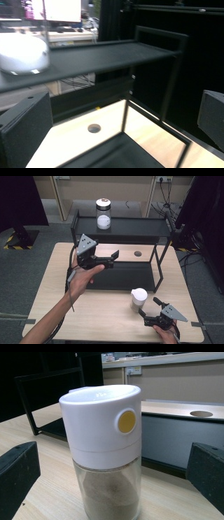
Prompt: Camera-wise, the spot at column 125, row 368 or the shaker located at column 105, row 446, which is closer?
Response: shaker located at column 105, row 446

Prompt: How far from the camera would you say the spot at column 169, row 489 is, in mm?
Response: 191

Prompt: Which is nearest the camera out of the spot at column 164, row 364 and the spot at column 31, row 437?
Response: spot at column 31, row 437

